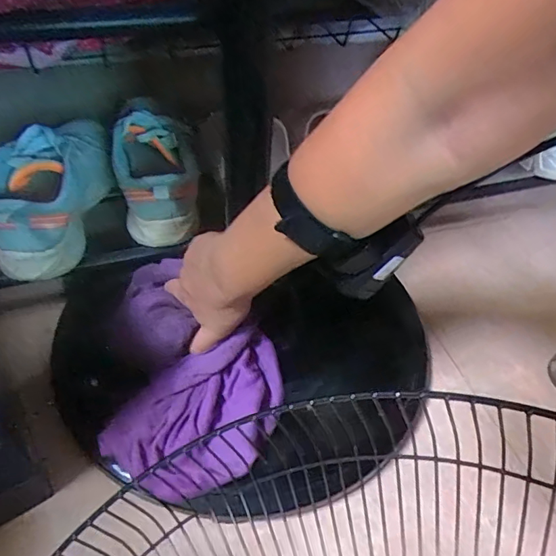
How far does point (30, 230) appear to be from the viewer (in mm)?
472

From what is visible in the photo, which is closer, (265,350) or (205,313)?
(205,313)

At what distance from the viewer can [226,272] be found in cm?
37.6

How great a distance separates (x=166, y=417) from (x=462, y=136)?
12.85 inches

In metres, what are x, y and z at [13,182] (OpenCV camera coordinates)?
(-0.267, -0.096, 0.494)

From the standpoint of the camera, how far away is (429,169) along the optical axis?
25.3 cm

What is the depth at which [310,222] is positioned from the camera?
11.61 inches

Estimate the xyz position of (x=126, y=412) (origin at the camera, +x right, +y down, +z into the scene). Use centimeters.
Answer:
(-13.3, 11.8, 43.2)

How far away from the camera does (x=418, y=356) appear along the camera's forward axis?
0.56 m

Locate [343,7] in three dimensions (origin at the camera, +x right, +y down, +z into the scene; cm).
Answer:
(5.0, -20.5, 37.2)

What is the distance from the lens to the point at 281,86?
1.599 feet

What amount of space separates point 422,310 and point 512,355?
0.372 ft

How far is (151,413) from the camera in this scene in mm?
425

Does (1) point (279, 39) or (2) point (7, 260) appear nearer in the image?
(1) point (279, 39)

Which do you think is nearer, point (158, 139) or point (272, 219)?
point (272, 219)

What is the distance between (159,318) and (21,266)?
0.15m

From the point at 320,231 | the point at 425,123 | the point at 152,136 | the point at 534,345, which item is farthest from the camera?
the point at 534,345

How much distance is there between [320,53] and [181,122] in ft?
0.63

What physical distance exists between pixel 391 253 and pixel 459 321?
0.33m

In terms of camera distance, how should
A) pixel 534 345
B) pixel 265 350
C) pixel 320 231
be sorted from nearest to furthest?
pixel 320 231, pixel 265 350, pixel 534 345

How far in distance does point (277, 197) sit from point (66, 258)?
0.934 ft

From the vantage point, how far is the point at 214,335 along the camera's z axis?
1.431 ft

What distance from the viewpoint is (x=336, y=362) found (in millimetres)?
539
